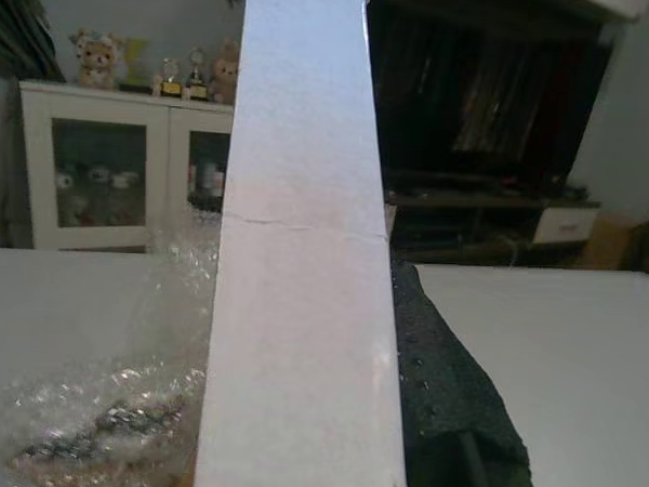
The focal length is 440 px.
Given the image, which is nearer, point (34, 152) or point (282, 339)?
point (282, 339)

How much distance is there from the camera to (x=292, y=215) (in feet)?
0.200

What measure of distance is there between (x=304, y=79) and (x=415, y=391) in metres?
0.050

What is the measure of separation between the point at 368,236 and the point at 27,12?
1400mm

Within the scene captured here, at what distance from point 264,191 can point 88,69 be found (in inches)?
53.44

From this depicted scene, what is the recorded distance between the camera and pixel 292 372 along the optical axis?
0.063 m

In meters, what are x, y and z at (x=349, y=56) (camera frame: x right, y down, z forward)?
(0.004, -0.030, 0.071)

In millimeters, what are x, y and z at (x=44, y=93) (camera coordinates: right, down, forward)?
(-633, -339, 991)

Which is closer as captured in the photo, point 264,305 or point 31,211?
point 264,305

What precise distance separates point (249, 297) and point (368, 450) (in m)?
0.027

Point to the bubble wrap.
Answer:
[71, 421]

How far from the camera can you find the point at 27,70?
45.20 inches

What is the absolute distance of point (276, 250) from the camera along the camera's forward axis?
6.0 centimetres

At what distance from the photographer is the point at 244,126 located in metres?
0.065

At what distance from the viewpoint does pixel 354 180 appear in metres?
0.064

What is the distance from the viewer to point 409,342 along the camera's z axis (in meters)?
0.066

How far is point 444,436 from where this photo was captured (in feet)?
0.204

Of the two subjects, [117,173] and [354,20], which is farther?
[117,173]
